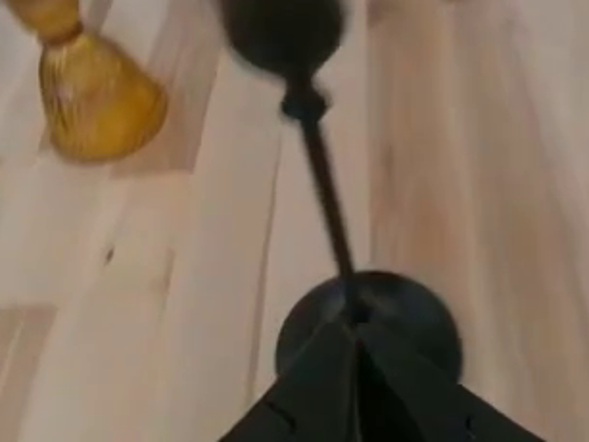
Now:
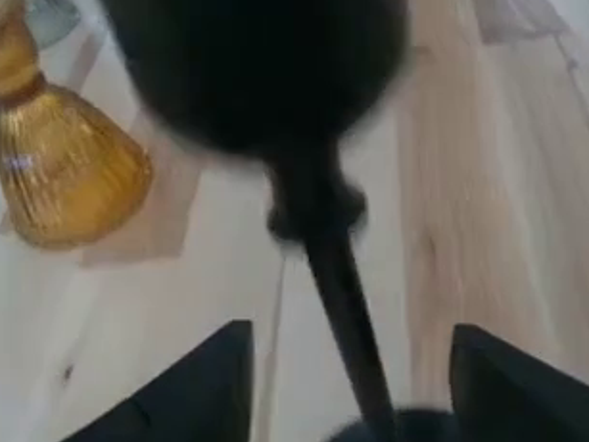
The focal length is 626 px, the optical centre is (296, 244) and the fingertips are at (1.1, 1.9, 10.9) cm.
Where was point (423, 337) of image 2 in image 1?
[379, 226]
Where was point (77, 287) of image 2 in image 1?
[110, 193]
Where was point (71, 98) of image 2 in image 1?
[103, 40]
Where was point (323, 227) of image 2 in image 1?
[313, 112]
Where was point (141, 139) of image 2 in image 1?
[156, 77]
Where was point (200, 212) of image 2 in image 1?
[207, 136]
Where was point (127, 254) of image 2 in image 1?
[148, 168]
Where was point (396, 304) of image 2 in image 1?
[361, 199]
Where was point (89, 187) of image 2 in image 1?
[116, 114]
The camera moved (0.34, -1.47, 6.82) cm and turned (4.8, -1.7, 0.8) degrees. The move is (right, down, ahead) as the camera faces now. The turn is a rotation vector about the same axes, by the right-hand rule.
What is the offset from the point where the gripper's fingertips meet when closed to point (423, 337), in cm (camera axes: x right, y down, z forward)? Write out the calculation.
Same point in image 1: (379, 226)
Lens distortion: small
Without the rotation = (379, 226) rotated by (-4.8, 1.7, -0.8) degrees = (398, 277)
Disparity in y = 277 - 337 = -60 px
Pixels from centre = 277 - 244 = 33 px
Depth = (focal length · move down - pixels from centre · move ahead) / disparity = (626 · (-1.47) - 33 · 6.82) / (-60) = (-920.22 - 225.06) / (-60) = -1145.28 / (-60) = 19.1 cm
Right of the camera = (x - centre x) · depth / focal length = (423 - 296) · 19.1 / 626 = 3.9 cm
Down from the camera = (y - centre y) · depth / focal length = (337 - 244) · 19.1 / 626 = 2.8 cm
From the fingertips = (right, down, depth) - fingertips = (3.9, 2.8, 19.1) - (1.1, 1.9, 10.9) = (2.8, 0.9, 8.2) cm
If I closed now, would that point be between the fingertips? no
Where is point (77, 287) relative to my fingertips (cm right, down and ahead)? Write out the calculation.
Same point in image 1: (110, 193)
Lens distortion: small
Without the rotation = (110, 193) rotated by (-4.8, 1.7, -0.8) degrees = (130, 248)
Disparity in x = 130 - 77 = 53 px
Pixels from centre = 130 - 296 = -166 px
Depth = (focal length · move right - pixels from centre · move ahead) / disparity = (626 · 0.34 - (-166) · 6.82) / 53 = (212.84 - (-1132.12)) / 53 = 1344.96 / 53 = 25.4 cm
Right of the camera = (x - centre x) · depth / focal length = (77 - 296) · 25.4 / 626 = -8.9 cm
Down from the camera = (y - centre y) · depth / focal length = (287 - 244) · 25.4 / 626 = 1.7 cm
From the fingertips = (right, down, depth) - fingertips = (-8.9, 1.7, 25.4) - (1.1, 1.9, 10.9) = (-10.0, -0.2, 14.5) cm
If I closed now, would that point be between the fingertips? no
